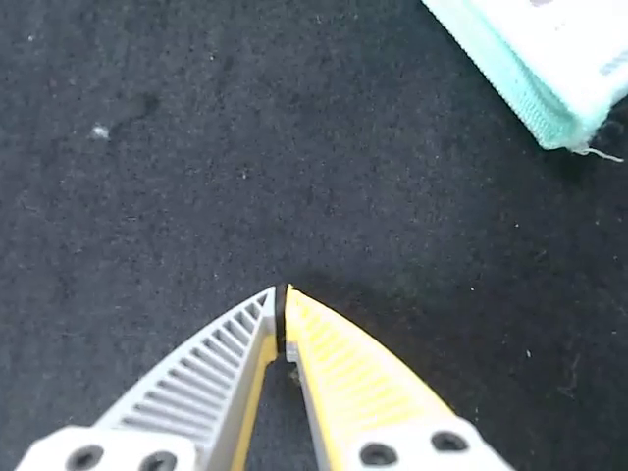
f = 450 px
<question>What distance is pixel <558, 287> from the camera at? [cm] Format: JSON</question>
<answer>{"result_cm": 13.5}</answer>
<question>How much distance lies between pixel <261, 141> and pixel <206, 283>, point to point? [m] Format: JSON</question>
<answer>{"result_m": 0.046}</answer>
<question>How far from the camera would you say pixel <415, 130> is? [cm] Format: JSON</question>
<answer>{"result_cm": 13.9}</answer>
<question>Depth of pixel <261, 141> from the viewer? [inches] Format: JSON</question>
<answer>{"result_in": 5.4}</answer>
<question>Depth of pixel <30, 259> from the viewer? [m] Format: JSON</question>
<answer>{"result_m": 0.134}</answer>
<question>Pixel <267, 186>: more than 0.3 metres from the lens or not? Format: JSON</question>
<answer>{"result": false}</answer>
